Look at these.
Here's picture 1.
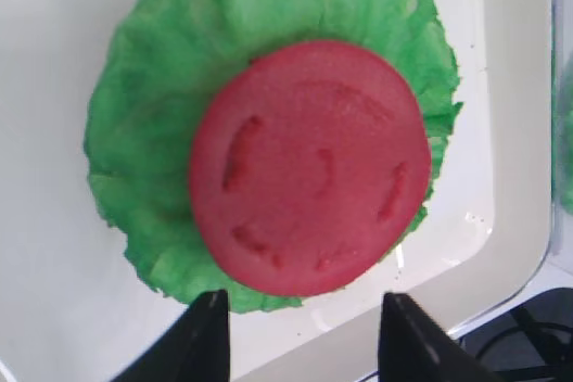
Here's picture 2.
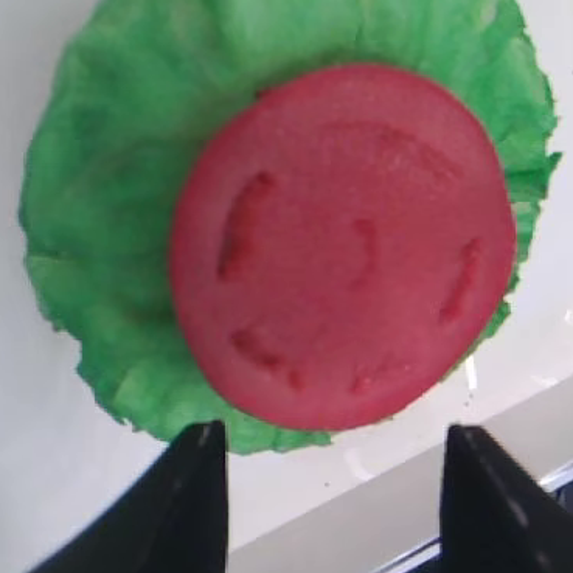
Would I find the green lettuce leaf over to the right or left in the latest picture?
left
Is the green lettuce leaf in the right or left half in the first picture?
left
